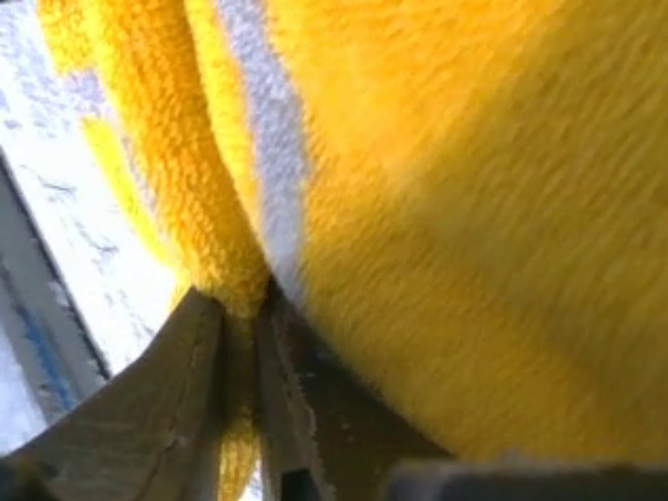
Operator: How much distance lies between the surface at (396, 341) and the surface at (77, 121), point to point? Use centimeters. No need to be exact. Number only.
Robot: 15
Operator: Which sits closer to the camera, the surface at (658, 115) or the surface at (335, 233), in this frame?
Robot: surface at (658, 115)
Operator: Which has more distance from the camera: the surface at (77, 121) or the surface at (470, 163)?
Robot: surface at (77, 121)
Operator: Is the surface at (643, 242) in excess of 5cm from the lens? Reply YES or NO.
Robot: YES.
